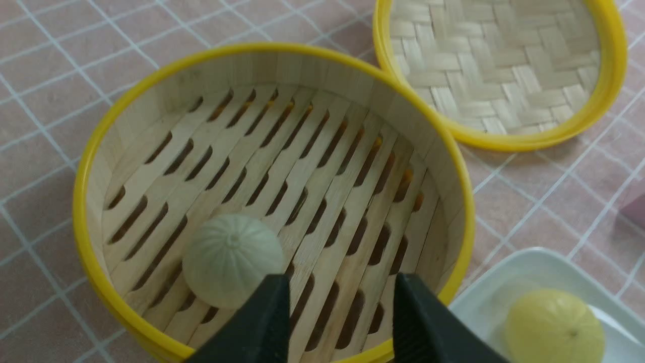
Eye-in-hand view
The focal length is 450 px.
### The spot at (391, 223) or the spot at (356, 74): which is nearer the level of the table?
spot at (391, 223)

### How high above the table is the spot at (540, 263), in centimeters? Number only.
0.0

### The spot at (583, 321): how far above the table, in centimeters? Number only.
4.4

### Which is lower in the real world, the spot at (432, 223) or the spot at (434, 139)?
spot at (432, 223)

